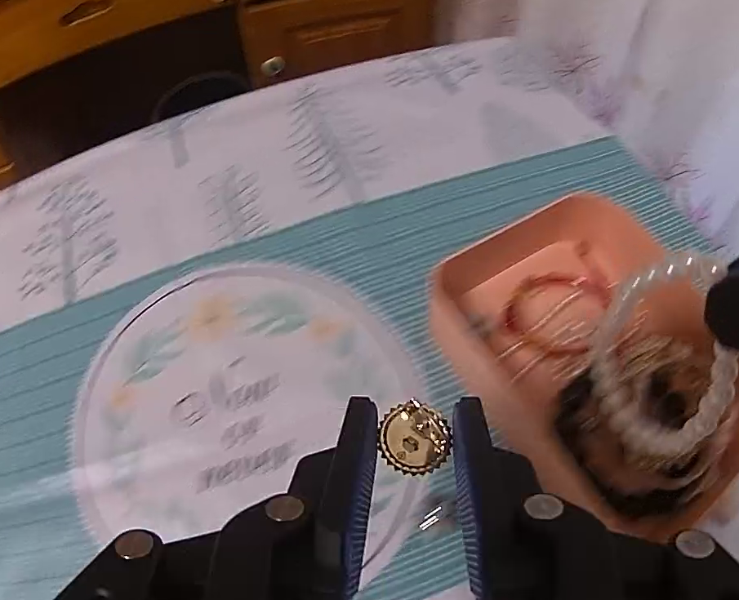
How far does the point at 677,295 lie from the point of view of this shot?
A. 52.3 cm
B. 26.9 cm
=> B. 26.9 cm
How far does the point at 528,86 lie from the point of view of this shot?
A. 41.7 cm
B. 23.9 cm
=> A. 41.7 cm
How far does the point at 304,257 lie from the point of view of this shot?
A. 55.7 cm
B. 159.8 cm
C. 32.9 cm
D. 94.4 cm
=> C. 32.9 cm
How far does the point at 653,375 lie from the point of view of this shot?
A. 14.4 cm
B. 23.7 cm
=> B. 23.7 cm
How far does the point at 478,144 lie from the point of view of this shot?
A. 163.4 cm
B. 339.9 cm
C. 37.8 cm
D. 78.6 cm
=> C. 37.8 cm
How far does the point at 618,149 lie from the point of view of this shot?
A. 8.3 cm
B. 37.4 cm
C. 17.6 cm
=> B. 37.4 cm
